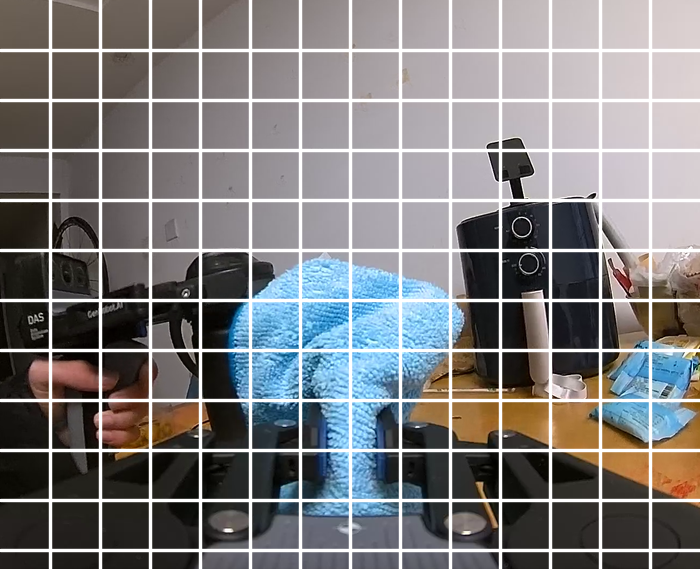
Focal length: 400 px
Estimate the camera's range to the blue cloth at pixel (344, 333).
Along the camera's viewing axis, the blue cloth at pixel (344, 333) is 4.8 inches out.

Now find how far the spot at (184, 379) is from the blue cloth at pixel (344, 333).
A string stretched from the blue cloth at pixel (344, 333) to the spot at (184, 379) would measure 72.0 inches.

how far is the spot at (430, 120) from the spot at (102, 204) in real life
The real-world distance between the spot at (102, 204) and the spot at (430, 120) is approximately 77.8 inches.

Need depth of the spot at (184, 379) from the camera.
The camera is separated from the spot at (184, 379) by 68.0 inches.

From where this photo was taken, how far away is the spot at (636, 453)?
In camera coordinates, the spot at (636, 453) has a depth of 11.3 inches.

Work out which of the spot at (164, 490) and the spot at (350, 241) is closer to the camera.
Checking the spot at (164, 490) against the spot at (350, 241), the one with less depth is the spot at (164, 490).

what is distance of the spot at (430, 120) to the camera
From where the picture was taken, the spot at (430, 120) is about 43.0 inches away.

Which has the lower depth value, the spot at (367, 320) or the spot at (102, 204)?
Looking at the spot at (367, 320) and the spot at (102, 204), what sits nearer the lens is the spot at (367, 320).

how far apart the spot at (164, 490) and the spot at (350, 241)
The direct distance between the spot at (164, 490) and the spot at (350, 241) works out to 47.4 inches.

